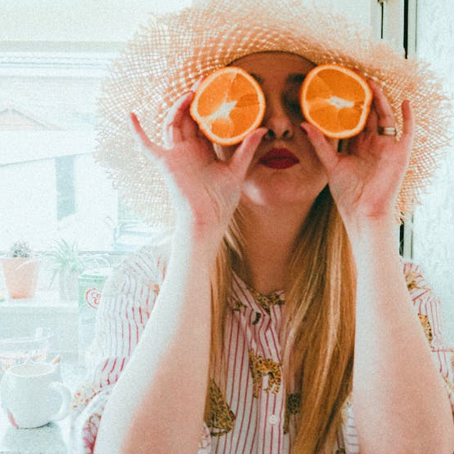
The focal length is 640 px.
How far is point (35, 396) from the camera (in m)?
1.527
